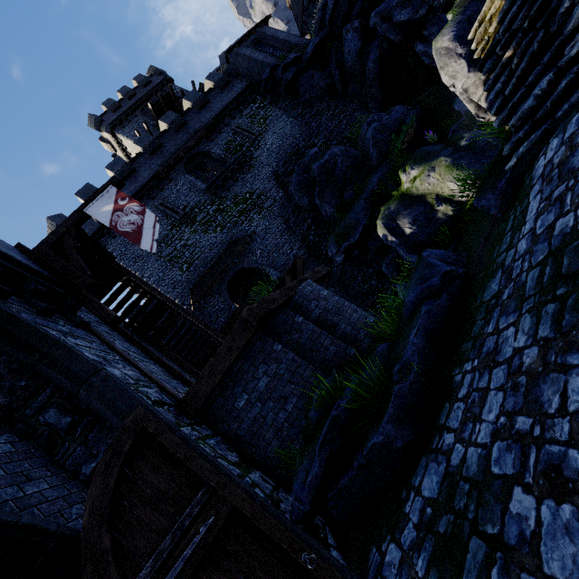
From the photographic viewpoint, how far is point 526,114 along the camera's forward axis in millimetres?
4969

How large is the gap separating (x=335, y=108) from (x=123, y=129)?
2477cm

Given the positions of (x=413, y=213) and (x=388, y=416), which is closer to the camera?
(x=388, y=416)

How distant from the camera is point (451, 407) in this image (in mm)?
3807

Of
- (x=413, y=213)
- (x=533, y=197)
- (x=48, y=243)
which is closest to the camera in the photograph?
(x=533, y=197)

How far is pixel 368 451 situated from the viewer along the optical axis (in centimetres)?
430

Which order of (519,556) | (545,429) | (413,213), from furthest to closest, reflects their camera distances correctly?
1. (413,213)
2. (545,429)
3. (519,556)

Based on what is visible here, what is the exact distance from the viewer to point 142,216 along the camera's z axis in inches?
322

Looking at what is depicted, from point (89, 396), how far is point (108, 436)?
2.04ft

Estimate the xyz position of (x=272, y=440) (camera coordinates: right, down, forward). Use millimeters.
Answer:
(-353, 3173, 6098)

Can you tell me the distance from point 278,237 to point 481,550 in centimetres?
1869

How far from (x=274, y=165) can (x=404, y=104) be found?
10.4m

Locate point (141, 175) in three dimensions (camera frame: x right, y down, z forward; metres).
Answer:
(-11.38, -8.81, 22.28)

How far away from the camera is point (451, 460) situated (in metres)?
3.27

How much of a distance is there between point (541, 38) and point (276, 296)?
6.64 m

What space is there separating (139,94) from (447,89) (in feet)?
114

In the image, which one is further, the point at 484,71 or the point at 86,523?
the point at 484,71

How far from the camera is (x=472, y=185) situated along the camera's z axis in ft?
20.2

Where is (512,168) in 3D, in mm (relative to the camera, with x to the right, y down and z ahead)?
(3975, -2153, 5160)

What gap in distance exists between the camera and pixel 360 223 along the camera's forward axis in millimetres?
13914

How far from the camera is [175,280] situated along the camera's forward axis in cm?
1908

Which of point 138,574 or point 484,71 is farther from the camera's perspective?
point 484,71

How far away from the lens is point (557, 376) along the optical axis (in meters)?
2.38
